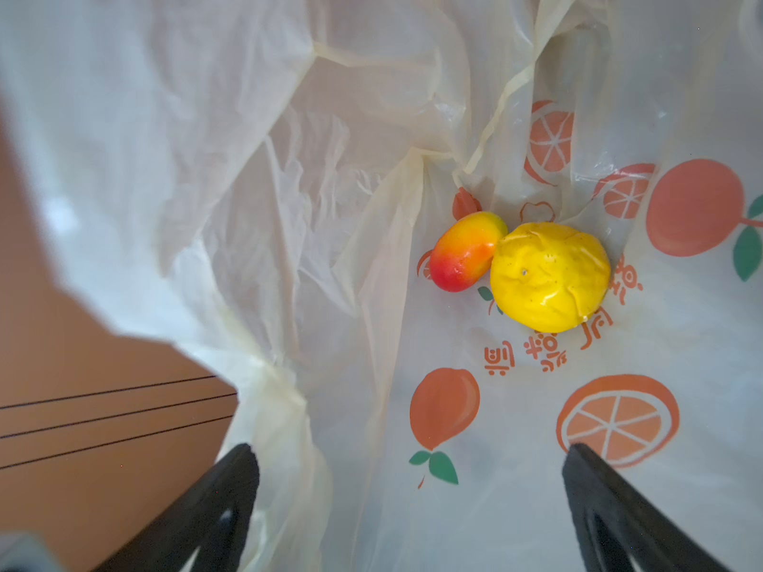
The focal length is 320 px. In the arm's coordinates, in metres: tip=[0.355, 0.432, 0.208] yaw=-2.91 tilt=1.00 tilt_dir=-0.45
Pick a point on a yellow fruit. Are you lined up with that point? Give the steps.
Yellow fruit: pixel (551, 265)
Where the gripper would land if it went straight down: (592, 388)
Error right in the picture ~ -0.016 m
Error up in the picture ~ 0.066 m
Picture right, in the arm's axes = (cos(yaw), sin(yaw)) = (cos(-2.91), sin(-2.91)) = (-0.973, -0.230)
Picture up, in the arm's axes = (-sin(yaw), cos(yaw)) = (0.230, -0.973)
Move = error right * picture right + error up * picture up = -0.016 * (-0.973, -0.230) + 0.066 * (0.230, -0.973) = (0.031, -0.061) m
Target = tip + move = (0.355, 0.432) + (0.031, -0.061) = (0.386, 0.371) m
Distance to move = sqrt(0.031**2 + (-0.061)**2) = 0.068 m
Lined up (within 0.02 m)? 0.068 >= 0.02, so no
